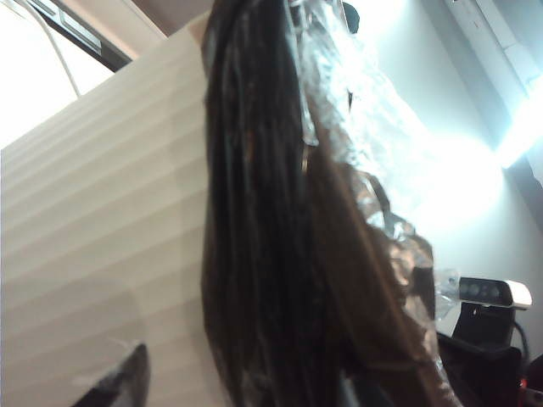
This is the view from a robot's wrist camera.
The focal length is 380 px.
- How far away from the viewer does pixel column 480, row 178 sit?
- about 189.0 in
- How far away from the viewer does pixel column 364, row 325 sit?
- about 3.3 in
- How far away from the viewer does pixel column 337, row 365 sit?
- about 3.4 in
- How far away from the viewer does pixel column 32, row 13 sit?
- about 16.8 in
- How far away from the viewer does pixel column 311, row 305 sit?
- about 3.3 in
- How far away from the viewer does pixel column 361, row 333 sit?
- about 3.3 in
